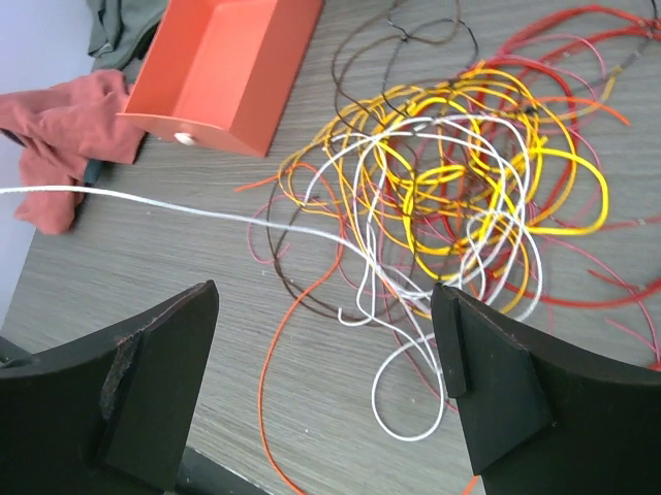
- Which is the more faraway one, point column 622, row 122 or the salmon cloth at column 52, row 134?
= salmon cloth at column 52, row 134
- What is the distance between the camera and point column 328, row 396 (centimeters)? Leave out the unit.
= 32.0
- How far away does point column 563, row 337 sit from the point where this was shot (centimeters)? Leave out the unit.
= 25.2
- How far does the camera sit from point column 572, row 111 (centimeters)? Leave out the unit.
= 28.0
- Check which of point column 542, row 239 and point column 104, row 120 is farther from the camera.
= point column 104, row 120
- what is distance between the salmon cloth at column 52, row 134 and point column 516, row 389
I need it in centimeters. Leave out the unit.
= 58.1
